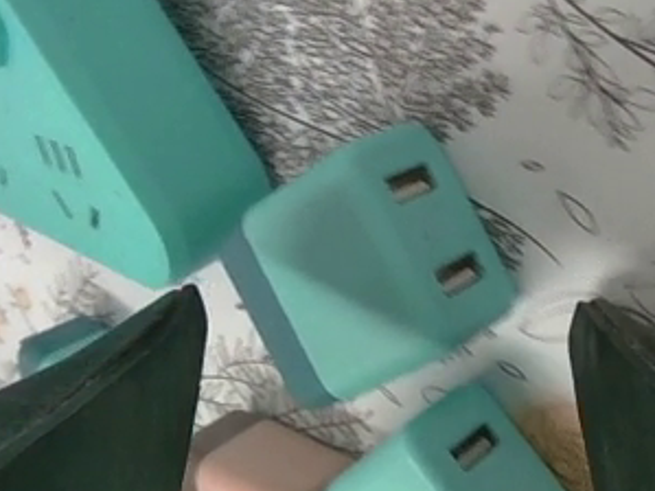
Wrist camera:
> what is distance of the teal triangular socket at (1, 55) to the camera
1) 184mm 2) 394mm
1
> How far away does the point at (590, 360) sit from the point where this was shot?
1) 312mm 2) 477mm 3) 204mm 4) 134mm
4
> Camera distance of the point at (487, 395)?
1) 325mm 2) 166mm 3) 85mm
2
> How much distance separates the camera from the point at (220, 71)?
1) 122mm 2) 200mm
2
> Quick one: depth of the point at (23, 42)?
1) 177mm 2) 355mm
1
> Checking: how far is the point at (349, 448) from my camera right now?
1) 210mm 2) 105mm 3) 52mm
1
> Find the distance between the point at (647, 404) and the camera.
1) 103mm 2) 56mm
1
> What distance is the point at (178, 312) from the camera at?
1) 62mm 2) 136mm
2
